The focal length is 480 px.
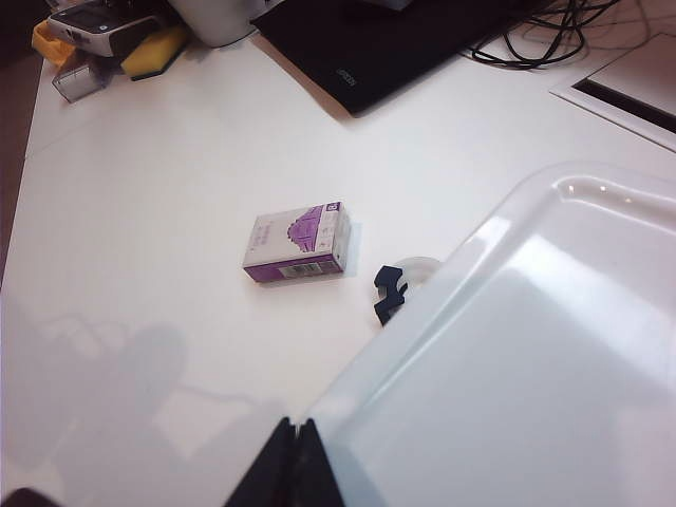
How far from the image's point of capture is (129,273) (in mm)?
448

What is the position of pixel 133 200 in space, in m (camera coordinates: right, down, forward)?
(-0.234, -0.057, 0.535)

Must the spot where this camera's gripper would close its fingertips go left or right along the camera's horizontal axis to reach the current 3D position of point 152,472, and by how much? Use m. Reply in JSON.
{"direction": "left", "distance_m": 0.111}

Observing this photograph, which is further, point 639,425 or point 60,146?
point 60,146

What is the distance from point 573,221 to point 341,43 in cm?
35.8

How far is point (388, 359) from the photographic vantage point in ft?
0.914

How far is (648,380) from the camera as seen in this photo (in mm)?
231

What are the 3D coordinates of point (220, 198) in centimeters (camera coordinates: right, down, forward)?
(-12.3, -5.4, 47.8)

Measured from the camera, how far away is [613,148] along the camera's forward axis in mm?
340

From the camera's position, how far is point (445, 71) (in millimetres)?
480

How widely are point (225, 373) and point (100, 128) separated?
532mm

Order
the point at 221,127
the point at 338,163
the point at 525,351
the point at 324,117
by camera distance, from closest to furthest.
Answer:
the point at 525,351, the point at 338,163, the point at 324,117, the point at 221,127

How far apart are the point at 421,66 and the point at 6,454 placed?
0.483 m

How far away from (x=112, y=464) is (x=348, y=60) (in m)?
0.424

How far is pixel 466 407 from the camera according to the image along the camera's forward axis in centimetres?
24.9

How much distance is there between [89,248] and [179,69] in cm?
37.4

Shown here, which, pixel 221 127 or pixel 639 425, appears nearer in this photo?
pixel 639 425

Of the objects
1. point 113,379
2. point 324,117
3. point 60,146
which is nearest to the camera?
point 113,379

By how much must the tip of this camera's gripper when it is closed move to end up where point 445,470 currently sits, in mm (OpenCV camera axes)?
(58, 69, 139)

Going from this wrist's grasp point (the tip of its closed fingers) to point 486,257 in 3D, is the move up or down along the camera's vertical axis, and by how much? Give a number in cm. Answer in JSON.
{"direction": "up", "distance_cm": 3.4}

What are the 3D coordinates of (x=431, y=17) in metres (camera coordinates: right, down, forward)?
(0.092, -0.247, 0.509)

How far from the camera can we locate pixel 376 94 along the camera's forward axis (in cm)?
47.2

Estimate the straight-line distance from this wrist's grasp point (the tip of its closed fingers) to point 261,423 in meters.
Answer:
0.217

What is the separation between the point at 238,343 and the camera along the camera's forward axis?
34.5 cm

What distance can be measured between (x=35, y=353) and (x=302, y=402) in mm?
274

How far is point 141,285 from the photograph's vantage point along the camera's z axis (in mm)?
430

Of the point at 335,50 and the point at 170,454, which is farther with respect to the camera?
the point at 335,50
